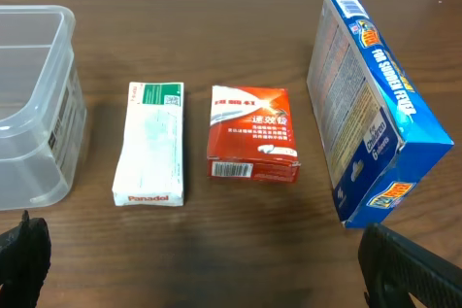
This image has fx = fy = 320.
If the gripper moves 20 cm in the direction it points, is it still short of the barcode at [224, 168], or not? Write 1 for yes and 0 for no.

0

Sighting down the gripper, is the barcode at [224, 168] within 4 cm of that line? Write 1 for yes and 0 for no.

0

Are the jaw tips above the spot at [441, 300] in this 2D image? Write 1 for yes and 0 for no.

1

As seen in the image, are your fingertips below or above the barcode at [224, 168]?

below

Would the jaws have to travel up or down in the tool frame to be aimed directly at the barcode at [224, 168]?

down

